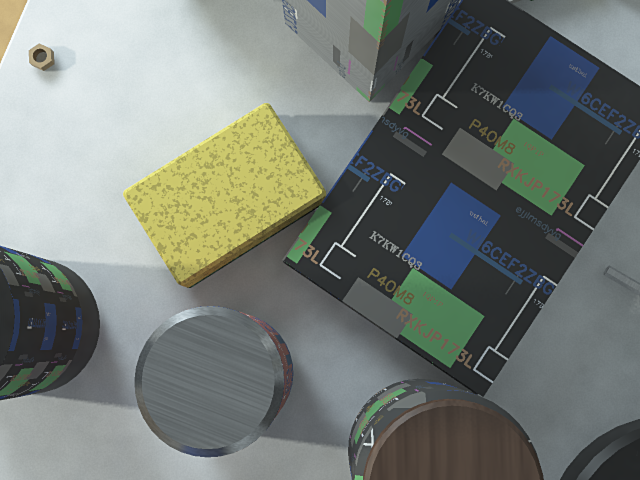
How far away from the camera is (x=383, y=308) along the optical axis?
524mm

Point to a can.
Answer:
[212,380]

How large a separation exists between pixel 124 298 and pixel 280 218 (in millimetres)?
104

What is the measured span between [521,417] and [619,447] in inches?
2.25

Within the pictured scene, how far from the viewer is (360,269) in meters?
0.53

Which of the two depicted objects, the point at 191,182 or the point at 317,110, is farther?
the point at 317,110

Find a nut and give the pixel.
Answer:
(38,50)

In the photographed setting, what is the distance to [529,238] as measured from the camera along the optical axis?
0.53 metres

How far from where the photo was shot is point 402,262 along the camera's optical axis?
52.6 cm

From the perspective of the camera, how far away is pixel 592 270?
547mm

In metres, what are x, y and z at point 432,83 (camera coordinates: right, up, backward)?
(0.062, 0.087, -0.536)

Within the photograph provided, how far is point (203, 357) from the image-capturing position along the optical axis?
423mm

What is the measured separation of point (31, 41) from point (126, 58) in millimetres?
57

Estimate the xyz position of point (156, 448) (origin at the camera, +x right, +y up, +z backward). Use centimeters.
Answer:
(-9.1, -11.6, -53.9)

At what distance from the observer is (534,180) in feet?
1.74

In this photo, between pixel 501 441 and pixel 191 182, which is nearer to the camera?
pixel 501 441

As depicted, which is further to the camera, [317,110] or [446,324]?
[317,110]

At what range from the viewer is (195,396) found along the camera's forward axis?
0.42m

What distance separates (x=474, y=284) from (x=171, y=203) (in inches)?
6.68
